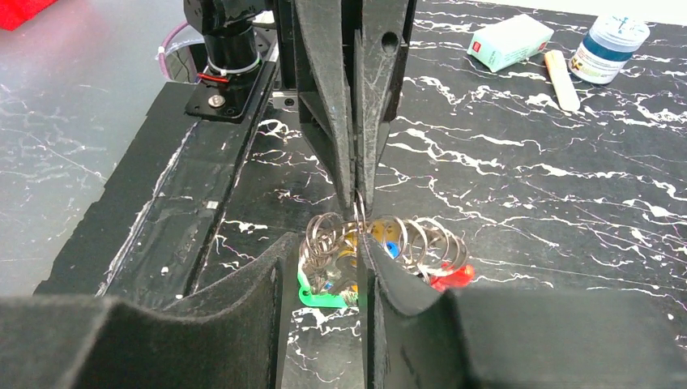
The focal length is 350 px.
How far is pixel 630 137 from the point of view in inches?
17.16

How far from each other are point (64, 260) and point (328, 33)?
308 mm

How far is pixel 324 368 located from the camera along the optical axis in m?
0.267

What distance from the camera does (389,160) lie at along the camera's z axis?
1.282 feet

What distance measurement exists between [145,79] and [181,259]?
27.2 cm

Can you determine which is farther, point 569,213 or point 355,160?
point 569,213

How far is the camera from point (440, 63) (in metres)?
0.502

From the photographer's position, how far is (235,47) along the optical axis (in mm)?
418

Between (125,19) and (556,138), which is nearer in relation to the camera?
(556,138)

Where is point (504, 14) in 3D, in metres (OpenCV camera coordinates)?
(0.273, -0.312, 0.592)

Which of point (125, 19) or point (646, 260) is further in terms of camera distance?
point (125, 19)

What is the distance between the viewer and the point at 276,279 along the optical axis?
0.109 metres

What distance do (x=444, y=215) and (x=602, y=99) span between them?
320mm

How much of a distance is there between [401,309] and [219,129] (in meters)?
0.391

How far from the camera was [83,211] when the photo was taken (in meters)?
0.332

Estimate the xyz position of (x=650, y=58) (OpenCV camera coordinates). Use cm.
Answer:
(47.6, -21.7, 54.1)

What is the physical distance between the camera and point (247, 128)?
0.409 meters
